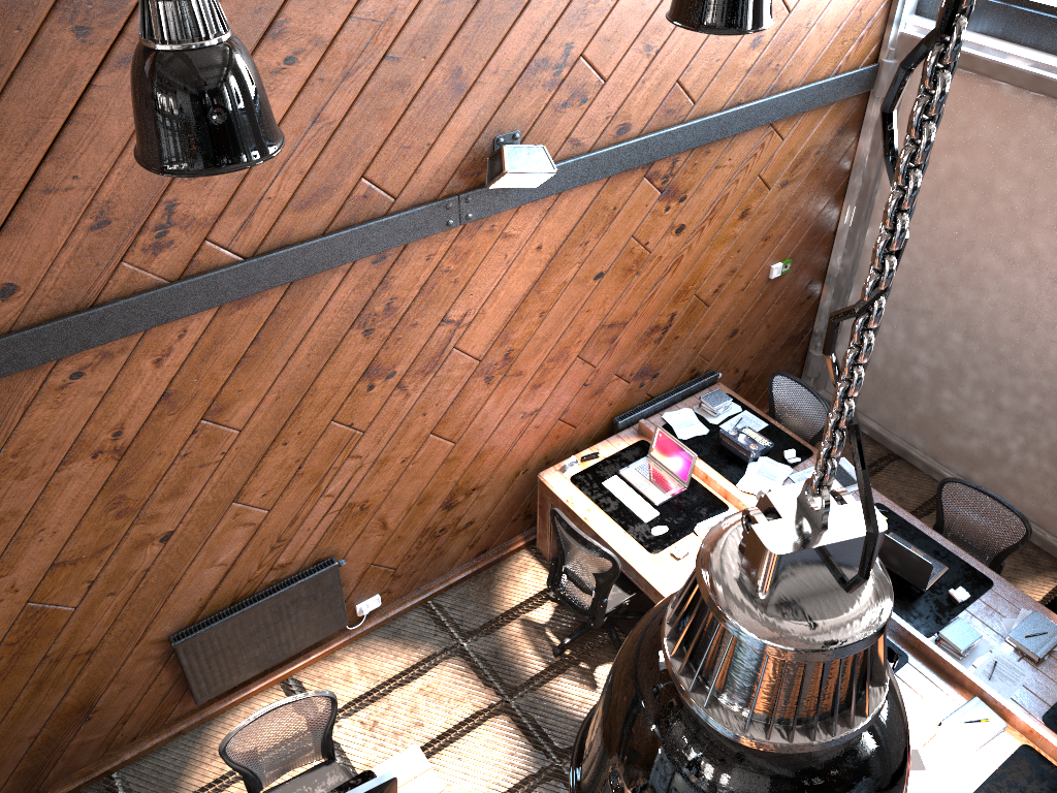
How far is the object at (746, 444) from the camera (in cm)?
634.4
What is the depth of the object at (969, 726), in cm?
466.1
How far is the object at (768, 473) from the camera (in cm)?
615.0
